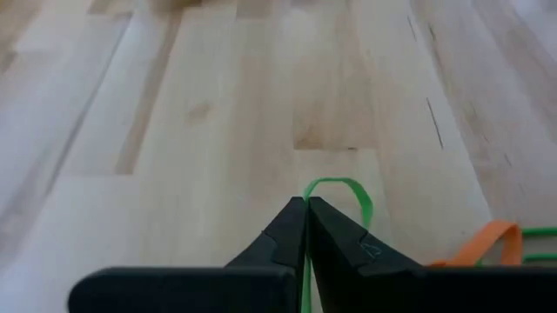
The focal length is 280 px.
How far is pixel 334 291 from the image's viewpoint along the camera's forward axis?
0.071 metres

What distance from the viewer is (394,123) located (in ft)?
0.516

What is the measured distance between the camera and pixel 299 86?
17.7 centimetres

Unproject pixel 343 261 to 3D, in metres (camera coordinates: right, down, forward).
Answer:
(0.014, 0.023, 0.064)

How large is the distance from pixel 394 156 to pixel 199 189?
102 millimetres

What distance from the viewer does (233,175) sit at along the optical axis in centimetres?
14.7

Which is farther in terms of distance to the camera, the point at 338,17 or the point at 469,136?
the point at 338,17

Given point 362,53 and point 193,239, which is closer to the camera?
point 193,239

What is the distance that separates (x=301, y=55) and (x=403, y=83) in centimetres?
6.9

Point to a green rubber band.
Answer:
(339, 186)

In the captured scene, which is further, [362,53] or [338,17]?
[338,17]

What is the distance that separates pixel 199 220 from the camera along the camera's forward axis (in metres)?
0.136

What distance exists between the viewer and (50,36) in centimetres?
22.5

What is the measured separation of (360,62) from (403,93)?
1.43 inches

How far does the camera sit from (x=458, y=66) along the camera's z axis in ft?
0.583

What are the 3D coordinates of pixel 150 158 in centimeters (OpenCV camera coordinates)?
(-7.2, 0.0, 15.6)

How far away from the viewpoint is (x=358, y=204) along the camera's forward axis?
0.440ft

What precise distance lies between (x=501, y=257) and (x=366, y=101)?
100mm
